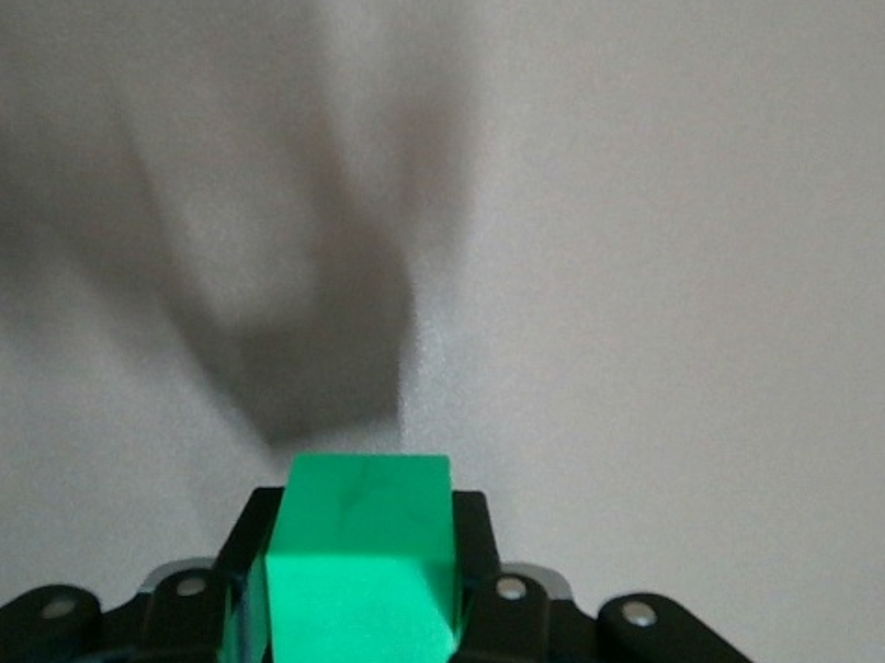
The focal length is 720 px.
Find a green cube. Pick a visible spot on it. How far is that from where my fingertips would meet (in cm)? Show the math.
Where the fingertips would meet: pixel (368, 562), depth ≈ 16.4 cm
Green cube: pixel (366, 578), depth ≈ 12.8 cm
Forward = object depth − fingertip depth = 12.8 − 16.4 = -3.6 cm
Right of the fingertips ≈ 0.2 cm
Down from the fingertips ≈ -1.1 cm
Distance = √(forward² + right² + down²) = √((-3.6)² + 0.2² + (-1.1)²) = 3.8 cm
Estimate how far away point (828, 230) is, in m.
0.19
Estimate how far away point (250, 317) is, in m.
0.17
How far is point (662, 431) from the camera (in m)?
0.21
